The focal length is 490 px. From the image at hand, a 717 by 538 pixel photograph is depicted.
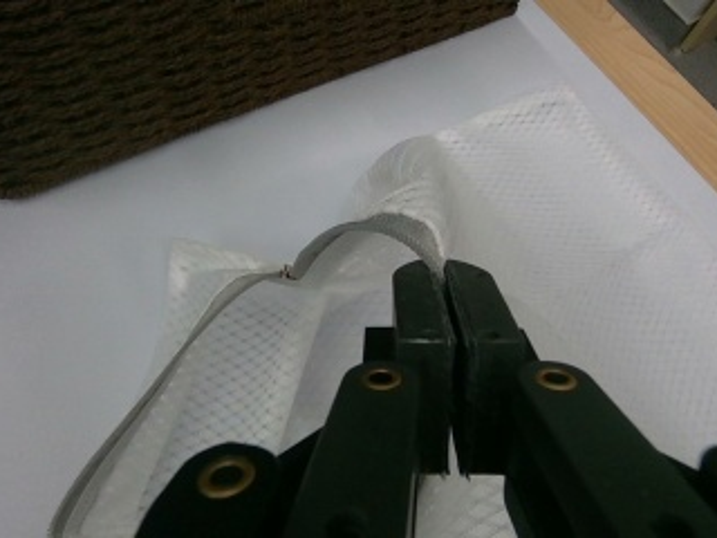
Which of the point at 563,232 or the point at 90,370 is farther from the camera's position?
the point at 563,232

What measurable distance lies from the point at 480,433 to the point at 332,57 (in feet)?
0.946

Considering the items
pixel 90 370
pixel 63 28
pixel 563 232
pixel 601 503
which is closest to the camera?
pixel 601 503

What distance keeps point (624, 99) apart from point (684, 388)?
0.699 feet

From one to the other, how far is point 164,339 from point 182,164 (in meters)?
0.108

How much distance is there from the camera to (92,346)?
0.255 meters

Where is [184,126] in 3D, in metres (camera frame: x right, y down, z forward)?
(-0.102, -0.085, 0.297)

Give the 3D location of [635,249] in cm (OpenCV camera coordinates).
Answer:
(17.4, -1.2, 29.2)

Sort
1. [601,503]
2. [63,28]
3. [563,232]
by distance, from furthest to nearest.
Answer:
[563,232], [63,28], [601,503]

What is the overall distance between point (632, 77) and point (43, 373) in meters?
0.450

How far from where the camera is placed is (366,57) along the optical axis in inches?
12.91

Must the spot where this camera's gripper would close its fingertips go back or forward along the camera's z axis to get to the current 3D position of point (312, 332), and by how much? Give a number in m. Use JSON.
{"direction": "forward", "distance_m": 0.150}

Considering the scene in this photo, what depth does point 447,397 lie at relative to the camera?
7.9 centimetres

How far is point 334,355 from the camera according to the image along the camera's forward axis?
0.257 metres

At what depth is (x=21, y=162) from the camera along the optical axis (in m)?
0.262

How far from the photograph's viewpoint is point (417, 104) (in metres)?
0.332

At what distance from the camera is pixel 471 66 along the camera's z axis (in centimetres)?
34.9

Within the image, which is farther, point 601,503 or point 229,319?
point 229,319

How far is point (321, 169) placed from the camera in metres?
0.306

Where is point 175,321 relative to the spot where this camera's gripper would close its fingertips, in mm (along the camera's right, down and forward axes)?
(-112, 21, 151)

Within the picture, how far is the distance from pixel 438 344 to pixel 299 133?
0.863ft

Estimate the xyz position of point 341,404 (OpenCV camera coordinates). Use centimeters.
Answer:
(-0.2, 1.8, 6.4)

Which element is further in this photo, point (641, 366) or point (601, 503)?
point (641, 366)

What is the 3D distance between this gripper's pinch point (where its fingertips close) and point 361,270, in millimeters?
163

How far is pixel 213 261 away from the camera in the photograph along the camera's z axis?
27.7 cm

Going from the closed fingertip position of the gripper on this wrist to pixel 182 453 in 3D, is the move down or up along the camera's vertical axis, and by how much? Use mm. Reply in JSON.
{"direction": "down", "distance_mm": 81}

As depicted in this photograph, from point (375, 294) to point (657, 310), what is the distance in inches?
6.69
